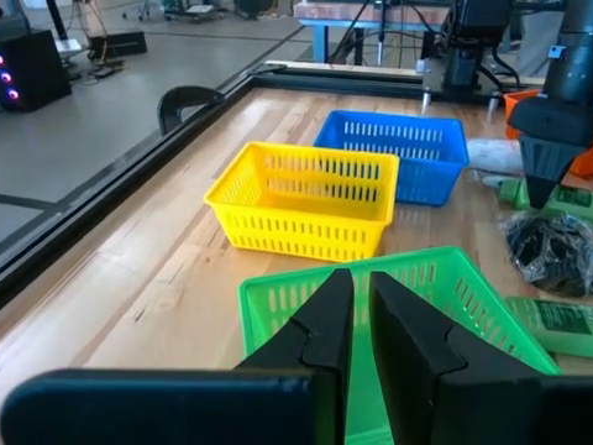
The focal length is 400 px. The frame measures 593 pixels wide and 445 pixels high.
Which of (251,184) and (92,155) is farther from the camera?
(92,155)

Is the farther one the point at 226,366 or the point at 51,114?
the point at 51,114

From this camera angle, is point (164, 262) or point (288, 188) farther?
point (288, 188)

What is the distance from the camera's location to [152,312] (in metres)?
0.321

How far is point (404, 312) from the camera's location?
0.252 feet

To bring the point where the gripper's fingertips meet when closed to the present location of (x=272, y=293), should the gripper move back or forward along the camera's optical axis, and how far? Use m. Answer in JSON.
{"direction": "forward", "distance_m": 0.153}

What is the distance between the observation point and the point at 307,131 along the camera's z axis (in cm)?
59.7

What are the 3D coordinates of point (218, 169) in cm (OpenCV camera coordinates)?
(-9.7, -6.5, 50.9)

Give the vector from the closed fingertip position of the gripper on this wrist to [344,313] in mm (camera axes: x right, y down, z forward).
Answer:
(-9, -3, -31)

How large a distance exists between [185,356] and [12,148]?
2.861m

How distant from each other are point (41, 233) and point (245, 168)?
7.70 inches

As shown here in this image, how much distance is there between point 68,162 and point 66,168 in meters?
0.088

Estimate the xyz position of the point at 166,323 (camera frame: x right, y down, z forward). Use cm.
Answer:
(-9.9, 7.7, 31.2)

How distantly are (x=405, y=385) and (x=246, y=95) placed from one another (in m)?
0.725

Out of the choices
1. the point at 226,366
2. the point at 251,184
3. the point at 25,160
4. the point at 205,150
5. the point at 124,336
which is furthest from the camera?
the point at 25,160

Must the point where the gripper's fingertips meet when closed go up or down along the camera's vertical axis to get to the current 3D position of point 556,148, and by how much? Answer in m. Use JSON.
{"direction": "up", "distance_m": 0.085}

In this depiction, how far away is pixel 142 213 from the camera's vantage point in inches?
17.18

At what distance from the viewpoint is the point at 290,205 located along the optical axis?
0.429 m

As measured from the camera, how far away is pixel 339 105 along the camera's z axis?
26.85 inches

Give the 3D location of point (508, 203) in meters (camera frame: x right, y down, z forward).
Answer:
(0.230, -0.021, 0.418)

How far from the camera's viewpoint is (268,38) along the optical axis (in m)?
4.694

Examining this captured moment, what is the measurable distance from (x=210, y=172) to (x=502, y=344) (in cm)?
38.5

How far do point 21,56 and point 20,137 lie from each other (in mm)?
733

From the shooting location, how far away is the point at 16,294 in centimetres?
34.5

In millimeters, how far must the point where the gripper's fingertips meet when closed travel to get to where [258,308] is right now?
162

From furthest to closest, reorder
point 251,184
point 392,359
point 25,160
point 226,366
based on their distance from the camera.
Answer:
point 25,160 → point 251,184 → point 226,366 → point 392,359

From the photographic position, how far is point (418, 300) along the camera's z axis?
0.082 meters
